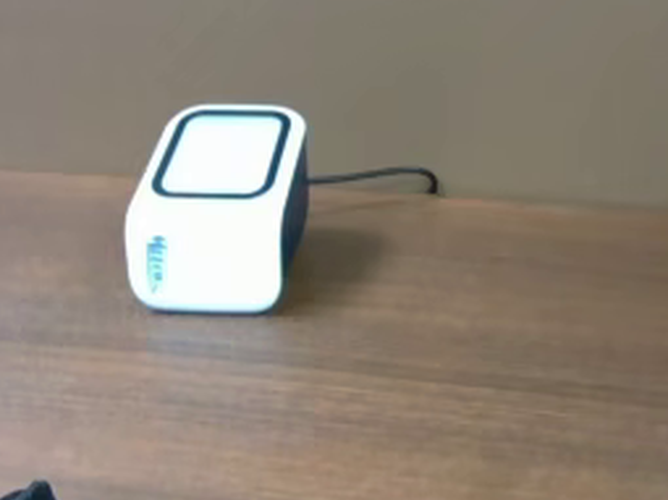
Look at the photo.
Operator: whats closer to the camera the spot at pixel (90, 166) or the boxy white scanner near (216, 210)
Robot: It's the boxy white scanner near (216, 210).
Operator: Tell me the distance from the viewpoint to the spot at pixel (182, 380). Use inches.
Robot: About 18 inches.
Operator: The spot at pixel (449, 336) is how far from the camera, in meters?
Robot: The spot at pixel (449, 336) sits about 0.48 meters away.
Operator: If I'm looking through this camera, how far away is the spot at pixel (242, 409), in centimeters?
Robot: Estimated at 43 centimeters.
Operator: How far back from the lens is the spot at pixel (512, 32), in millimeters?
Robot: I'd say 580 millimeters.
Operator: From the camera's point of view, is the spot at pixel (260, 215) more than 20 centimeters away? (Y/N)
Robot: Y.
